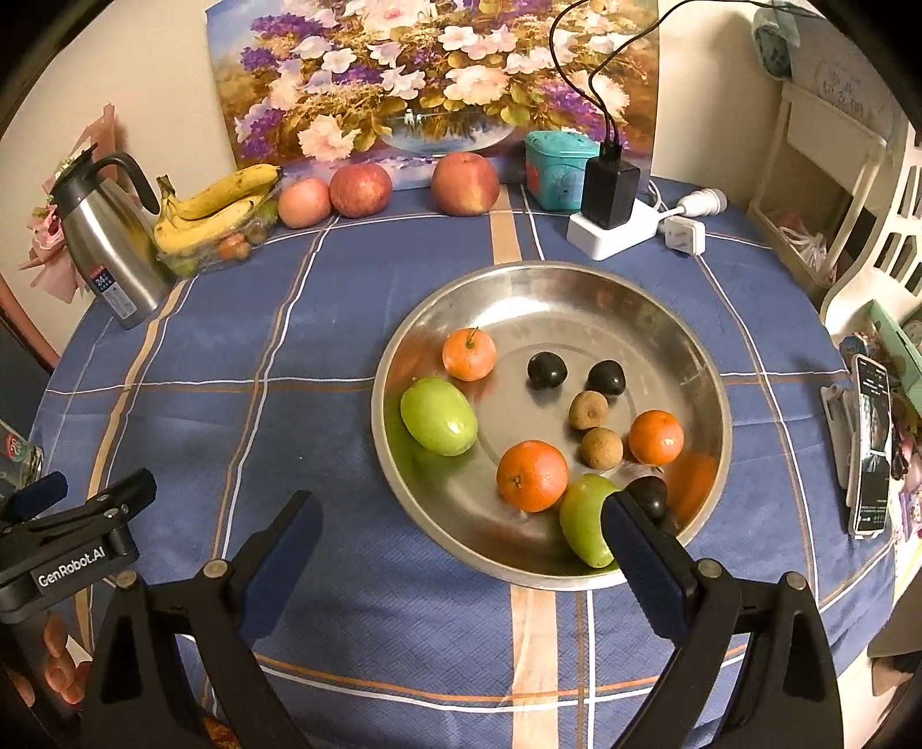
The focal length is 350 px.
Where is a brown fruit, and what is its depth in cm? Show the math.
Position in the image: (590, 407)
Endpoints: (588, 390), (588, 428)
Apparent size = 428 - 390 = 38 px
True size: about 2.4 cm
Distance from the camera = focal length * true size / apparent size = 350 * 2.4 / 38 = 22.1 cm
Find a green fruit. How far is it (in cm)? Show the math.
Position in the image: (437, 412)
Endpoints: (410, 388), (469, 447)
Apparent size = sqrt((469 - 410)^2 + (447 - 388)^2) = 83 px
True size: about 5.0 cm
Distance from the camera = focal length * true size / apparent size = 350 * 5.0 / 83 = 21.1 cm
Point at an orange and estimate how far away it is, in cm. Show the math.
Position in the image: (533, 474)
Endpoints: (514, 505), (550, 445)
Apparent size = sqrt((550 - 514)^2 + (505 - 445)^2) = 70 px
True size: about 3.7 cm
Distance from the camera = focal length * true size / apparent size = 350 * 3.7 / 70 = 18.5 cm
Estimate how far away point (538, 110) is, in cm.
32.6
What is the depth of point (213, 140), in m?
0.333
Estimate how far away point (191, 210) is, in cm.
32.6
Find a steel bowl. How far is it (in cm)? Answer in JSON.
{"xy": [577, 313], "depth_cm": 27.0}
